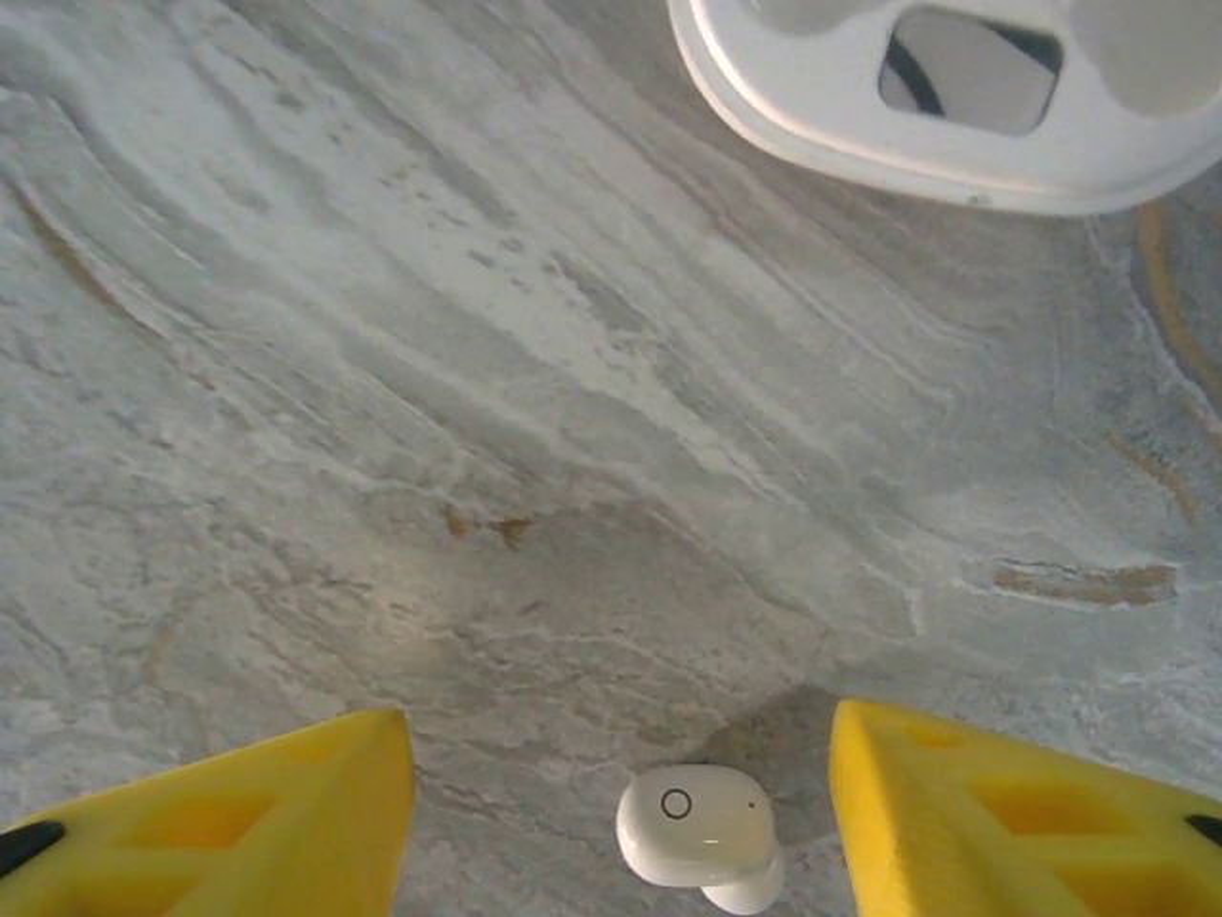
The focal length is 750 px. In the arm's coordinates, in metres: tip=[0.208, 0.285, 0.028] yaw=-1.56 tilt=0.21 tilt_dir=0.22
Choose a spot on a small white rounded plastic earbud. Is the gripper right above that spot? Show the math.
Small white rounded plastic earbud: at (694, 822)
Going straight down, the gripper lands at: (625, 686)
Error right in the picture ≈ 0.010 m
Error up in the picture ≈ -0.016 m
Picture right, in the arm's axes = (cos(yaw), sin(yaw)) = (cos(-1.56), sin(-1.56)) = (0.011, -1.000)
Picture up, in the arm's axes = (-sin(yaw), cos(yaw)) = (1.000, 0.011)
Move = error right × picture right + error up × picture up = 0.010 × (0.011, -1.000) + (-0.016) × (1.000, 0.011) = (-0.016, -0.010) m
New position = tip + move = (0.208, 0.285) + (-0.016, -0.010) = (0.192, 0.275) m
Distance to move = √((-0.016)² + (-0.010)²) = 0.019 m
Lined up (within 0.02 m)? 0.019 < 0.02, so yes
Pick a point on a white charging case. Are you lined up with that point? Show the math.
White charging case: at (1033, 106)
Going straight down, the gripper lands at: (625, 686)
Error right in the picture ≈ 0.040 m
Error up in the picture ≈ 0.071 m
Picture right, in the arm's axes = (cos(yaw), sin(yaw)) = (cos(-1.56), sin(-1.56)) = (0.011, -1.000)
Picture up, in the arm's axes = (-sin(yaw), cos(yaw)) = (1.000, 0.011)
Move = error right × picture right + error up × picture up = 0.040 × (0.011, -1.000) + 0.071 × (1.000, 0.011) = (0.071, -0.039) m
New position = tip + move = (0.208, 0.285) + (0.071, -0.039) = (0.279, 0.246) m
Distance to move = √(0.071² + (-0.039)²) = 0.081 m
Lined up (within 0.02 m)? 0.081 ≥ 0.02, so no
